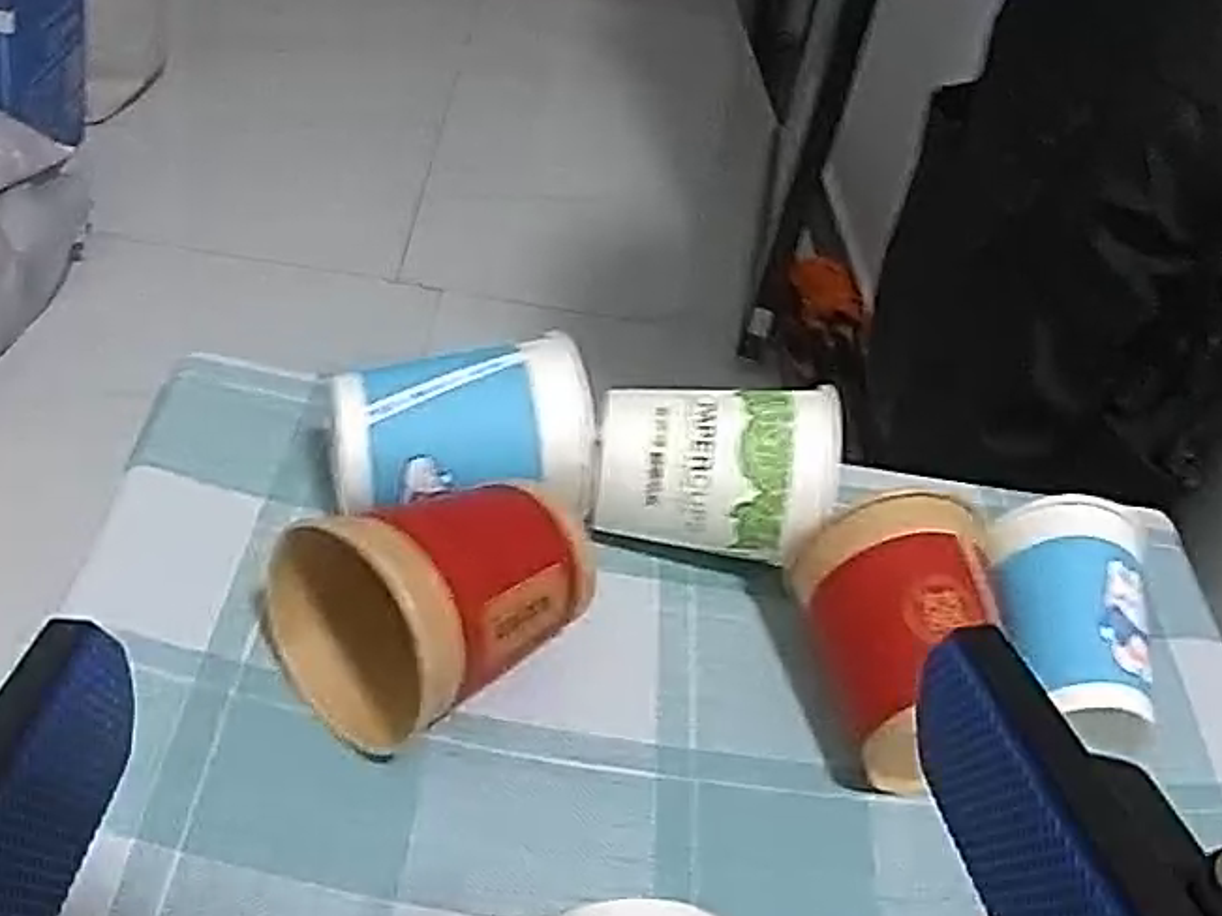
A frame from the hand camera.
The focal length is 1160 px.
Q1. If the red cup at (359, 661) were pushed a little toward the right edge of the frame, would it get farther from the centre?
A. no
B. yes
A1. A

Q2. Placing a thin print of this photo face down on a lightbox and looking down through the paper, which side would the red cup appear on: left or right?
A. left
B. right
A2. B

